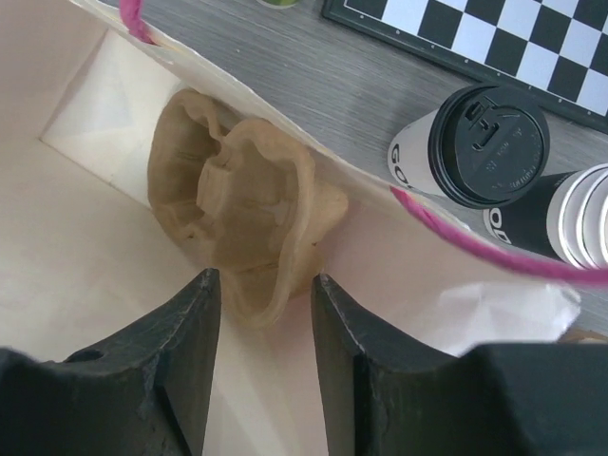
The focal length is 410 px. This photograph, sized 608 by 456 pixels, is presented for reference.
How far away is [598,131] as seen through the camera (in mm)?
454

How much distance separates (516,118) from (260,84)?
0.207 m

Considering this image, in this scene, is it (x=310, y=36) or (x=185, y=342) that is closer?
(x=185, y=342)

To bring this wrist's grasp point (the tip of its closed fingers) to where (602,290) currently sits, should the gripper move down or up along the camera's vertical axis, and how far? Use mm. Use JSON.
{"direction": "down", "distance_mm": 49}

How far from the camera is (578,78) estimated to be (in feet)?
1.375

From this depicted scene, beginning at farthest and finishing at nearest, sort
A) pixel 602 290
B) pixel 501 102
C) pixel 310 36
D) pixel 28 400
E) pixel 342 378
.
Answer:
1. pixel 602 290
2. pixel 310 36
3. pixel 501 102
4. pixel 342 378
5. pixel 28 400

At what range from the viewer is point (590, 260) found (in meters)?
0.312

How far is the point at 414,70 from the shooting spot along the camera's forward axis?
0.402m

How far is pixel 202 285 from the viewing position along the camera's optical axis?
0.126m

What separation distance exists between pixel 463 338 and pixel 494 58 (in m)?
0.339

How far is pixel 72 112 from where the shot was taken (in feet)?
1.090

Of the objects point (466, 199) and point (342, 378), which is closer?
point (342, 378)

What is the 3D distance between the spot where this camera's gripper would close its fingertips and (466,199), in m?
0.205

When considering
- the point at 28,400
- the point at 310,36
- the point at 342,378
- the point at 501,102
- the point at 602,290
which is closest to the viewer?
the point at 28,400

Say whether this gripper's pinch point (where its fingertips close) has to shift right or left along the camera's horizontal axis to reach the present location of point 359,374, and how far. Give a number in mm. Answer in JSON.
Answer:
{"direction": "right", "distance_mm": 24}

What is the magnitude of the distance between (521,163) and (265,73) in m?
0.221

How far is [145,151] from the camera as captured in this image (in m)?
0.350

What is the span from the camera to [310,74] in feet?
1.245

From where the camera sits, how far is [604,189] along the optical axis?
11.70 inches

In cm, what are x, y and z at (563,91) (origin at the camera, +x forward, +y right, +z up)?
(41.7, 25.1, 13.2)

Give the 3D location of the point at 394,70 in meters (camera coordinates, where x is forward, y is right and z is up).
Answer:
(0.398, 0.085, 0.149)

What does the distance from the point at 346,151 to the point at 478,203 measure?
136 millimetres

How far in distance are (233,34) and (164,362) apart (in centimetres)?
35.0

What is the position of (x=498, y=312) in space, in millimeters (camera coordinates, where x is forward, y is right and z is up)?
(148, 68, -30)

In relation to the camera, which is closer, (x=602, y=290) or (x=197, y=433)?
(x=197, y=433)

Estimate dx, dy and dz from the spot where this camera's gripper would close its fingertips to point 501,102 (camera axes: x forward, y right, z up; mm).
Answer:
(142, 148, 106)
